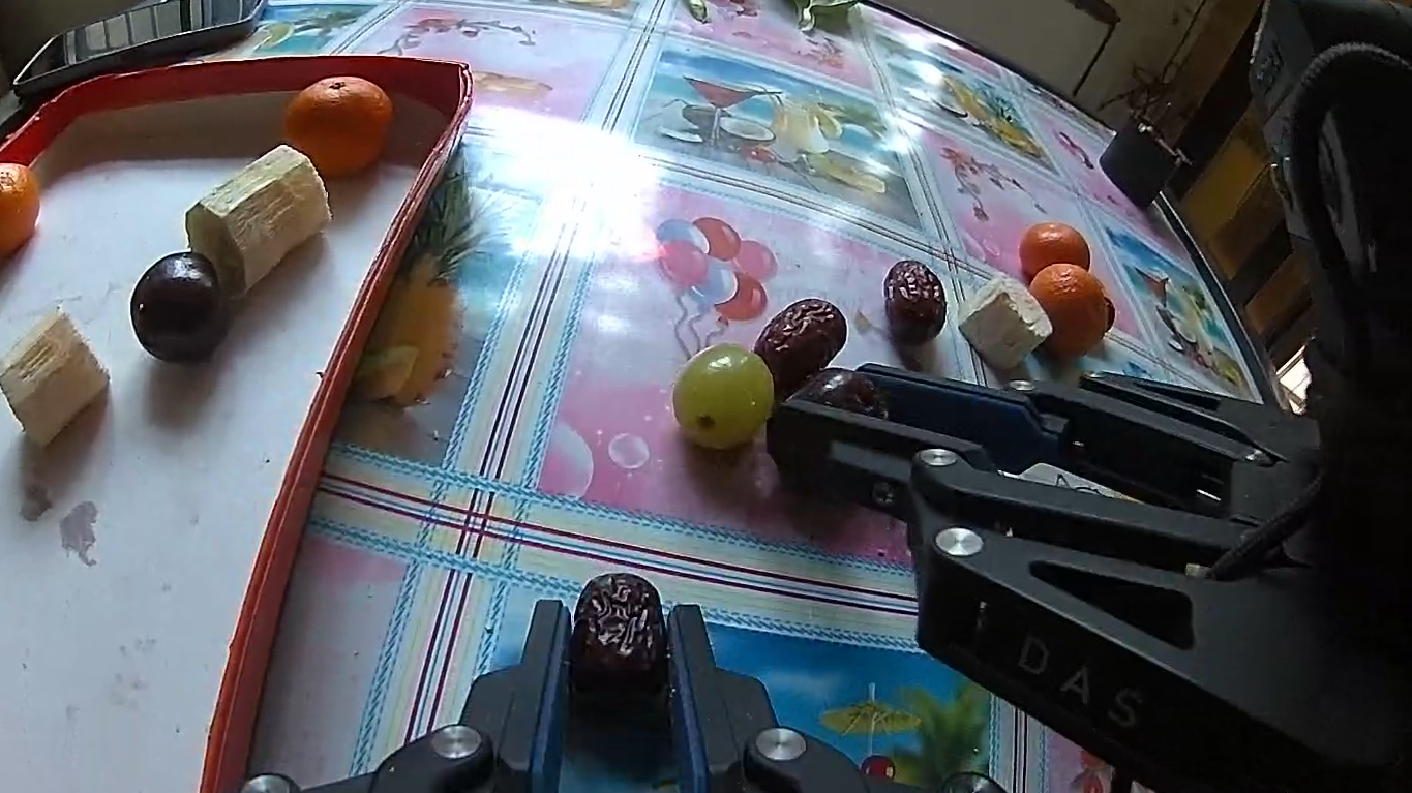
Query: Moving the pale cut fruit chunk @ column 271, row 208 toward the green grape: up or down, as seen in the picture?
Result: Down
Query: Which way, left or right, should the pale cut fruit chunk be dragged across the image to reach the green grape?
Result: Right
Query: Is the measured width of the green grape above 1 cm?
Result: Yes
